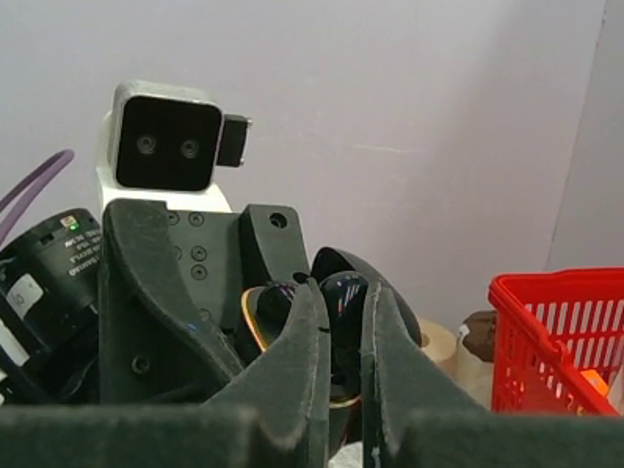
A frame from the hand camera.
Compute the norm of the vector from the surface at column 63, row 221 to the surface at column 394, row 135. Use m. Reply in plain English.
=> Looks like 0.573 m.
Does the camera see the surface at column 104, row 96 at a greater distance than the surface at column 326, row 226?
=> No
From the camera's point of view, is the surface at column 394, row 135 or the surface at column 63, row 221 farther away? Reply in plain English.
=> It would be the surface at column 394, row 135.
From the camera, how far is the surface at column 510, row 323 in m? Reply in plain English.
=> About 0.640 m.
